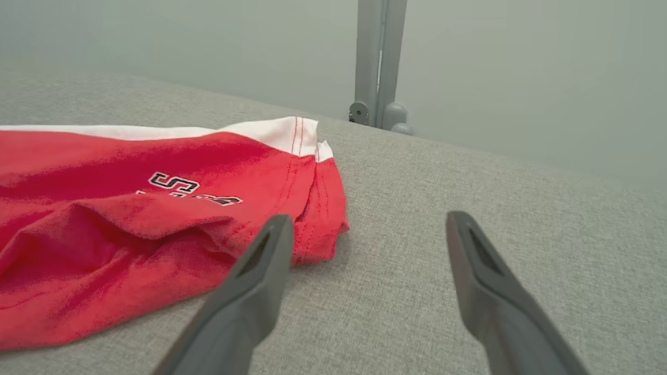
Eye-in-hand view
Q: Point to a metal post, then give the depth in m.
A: (383, 15), 0.60 metres
